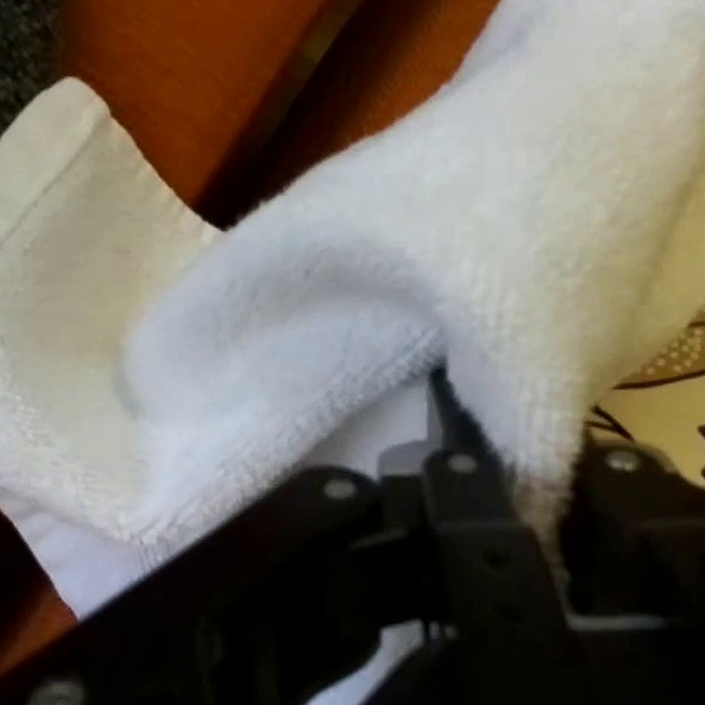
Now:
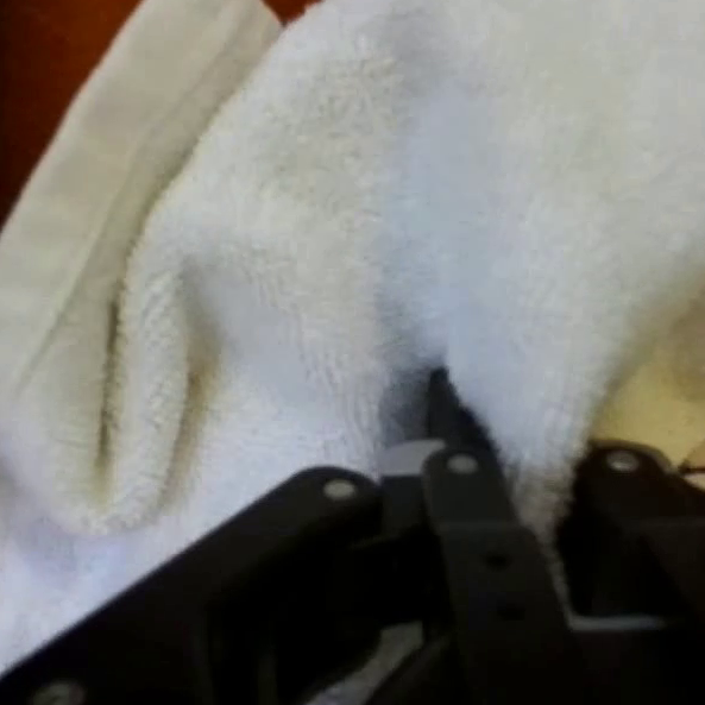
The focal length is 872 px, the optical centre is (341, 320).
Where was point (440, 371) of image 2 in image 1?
moved
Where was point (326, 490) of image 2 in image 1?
on the gripper
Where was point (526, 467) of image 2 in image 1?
moved
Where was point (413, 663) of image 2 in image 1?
on the gripper
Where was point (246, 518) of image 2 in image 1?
on the gripper
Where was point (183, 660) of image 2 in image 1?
on the gripper
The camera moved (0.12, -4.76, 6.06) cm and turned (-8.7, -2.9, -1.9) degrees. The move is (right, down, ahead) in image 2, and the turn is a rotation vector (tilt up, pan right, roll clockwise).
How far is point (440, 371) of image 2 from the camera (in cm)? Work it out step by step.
Match in image 1: it moved, so can't triangulate
Depth by eye ≈ 15.2 cm
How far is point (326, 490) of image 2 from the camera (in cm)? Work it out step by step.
Match in image 1: it moves with the camera, so can't triangulate
Depth by eye ≈ 11.9 cm
